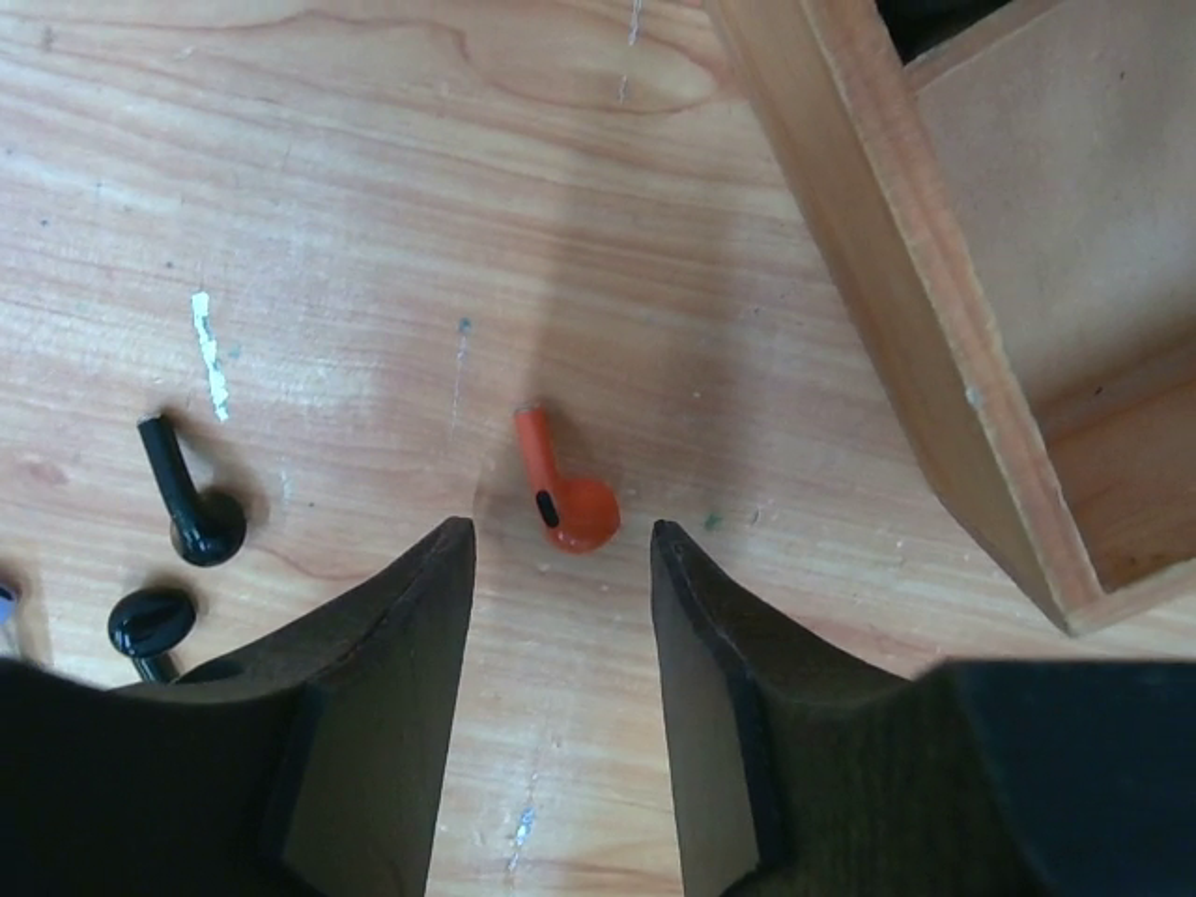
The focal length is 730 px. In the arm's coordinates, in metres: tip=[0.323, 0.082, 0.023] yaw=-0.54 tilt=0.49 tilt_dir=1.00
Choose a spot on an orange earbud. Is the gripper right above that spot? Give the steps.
Orange earbud: pixel (580, 509)
Spot straight below the gripper: (561, 539)
Gap right in the image ≈ 0.004 m
Gap up in the image ≈ 0.007 m
Image right, in the arm's axes = (cos(yaw), sin(yaw)) = (cos(-0.54), sin(-0.54)) = (0.858, -0.514)
Image up, in the arm's axes = (-sin(yaw), cos(yaw)) = (0.514, 0.858)
Move = gap right × image right + gap up × image up = 0.004 × (0.858, -0.514) + 0.007 × (0.514, 0.858) = (0.007, 0.004) m
Target = tip + move = (0.323, 0.082) + (0.007, 0.004) = (0.330, 0.086) m
Length of the move = √(0.007² + 0.004²) = 0.008 m
Lined up (within 0.02 m)? 0.008 < 0.02, so yes
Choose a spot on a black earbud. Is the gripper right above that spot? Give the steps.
Black earbud: pixel (152, 621)
Spot straight below the gripper: (561, 539)
Gap right in the image ≈ -0.090 m
Gap up in the image ≈ -0.021 m
Image right, in the arm's axes = (cos(yaw), sin(yaw)) = (cos(-0.54), sin(-0.54)) = (0.858, -0.514)
Image up, in the arm's axes = (-sin(yaw), cos(yaw)) = (0.514, 0.858)
Move = gap right × image right + gap up × image up = -0.090 × (0.858, -0.514) + (-0.021) × (0.514, 0.858) = (-0.088, 0.028) m
Target = tip + move = (0.323, 0.082) + (-0.088, 0.028) = (0.235, 0.110) m
Length of the move = √((-0.088)² + 0.028²) = 0.092 m
Lined up (within 0.02 m)? 0.092 ≥ 0.02, so no
